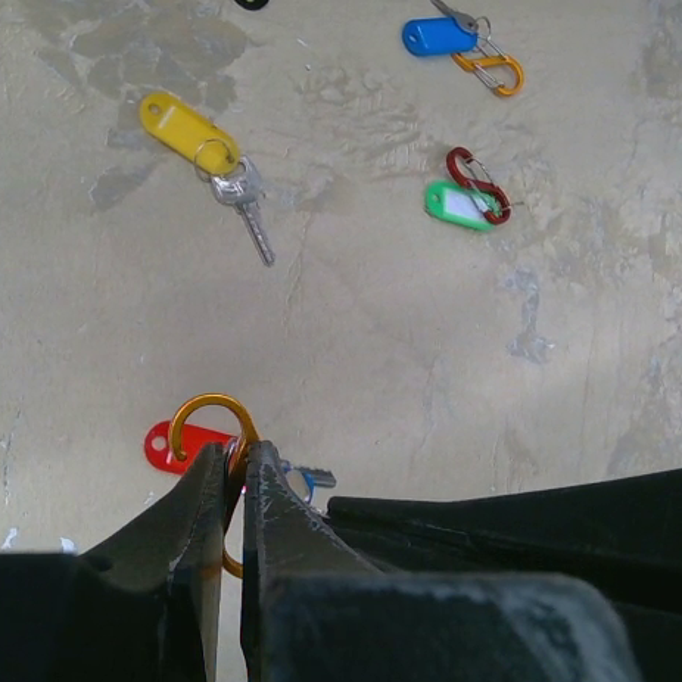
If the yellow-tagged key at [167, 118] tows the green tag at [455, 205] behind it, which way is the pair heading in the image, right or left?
left
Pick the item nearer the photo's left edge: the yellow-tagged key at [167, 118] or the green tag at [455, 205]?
the yellow-tagged key
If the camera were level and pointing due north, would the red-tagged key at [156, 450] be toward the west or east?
west
